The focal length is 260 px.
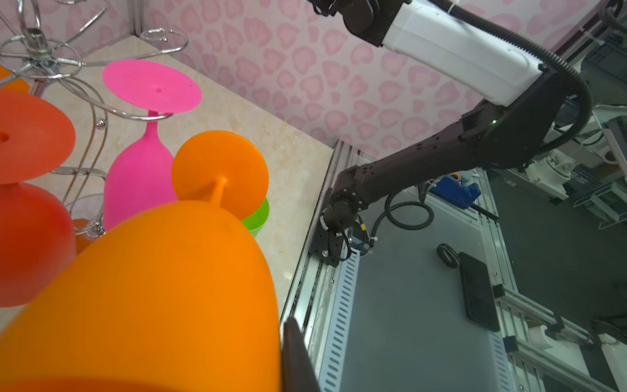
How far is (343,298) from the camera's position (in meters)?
0.565

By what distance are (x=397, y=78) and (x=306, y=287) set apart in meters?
0.545

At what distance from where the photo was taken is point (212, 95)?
0.725 meters

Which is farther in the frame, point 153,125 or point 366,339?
point 366,339

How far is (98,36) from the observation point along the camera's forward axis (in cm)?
64.7

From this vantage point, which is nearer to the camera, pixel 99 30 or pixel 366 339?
pixel 366 339

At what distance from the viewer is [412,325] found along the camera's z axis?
1.981ft

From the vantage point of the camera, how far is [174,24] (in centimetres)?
74.2

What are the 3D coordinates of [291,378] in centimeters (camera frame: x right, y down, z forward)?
(-0.6, 4.2, 6.8)

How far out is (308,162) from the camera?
0.746 m

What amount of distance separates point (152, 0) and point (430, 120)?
2.858 feet

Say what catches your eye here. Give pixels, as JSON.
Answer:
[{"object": "bowl", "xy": [155, 305]}, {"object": "chrome wine glass rack", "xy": [36, 56]}]

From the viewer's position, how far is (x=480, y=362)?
629 millimetres

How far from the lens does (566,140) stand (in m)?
0.349

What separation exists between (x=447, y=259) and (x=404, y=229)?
4.72 inches

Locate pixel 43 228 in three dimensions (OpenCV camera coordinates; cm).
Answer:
(-21.6, 2.5, 18.6)

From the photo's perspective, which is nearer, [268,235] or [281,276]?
[281,276]

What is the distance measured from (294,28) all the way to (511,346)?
883 mm
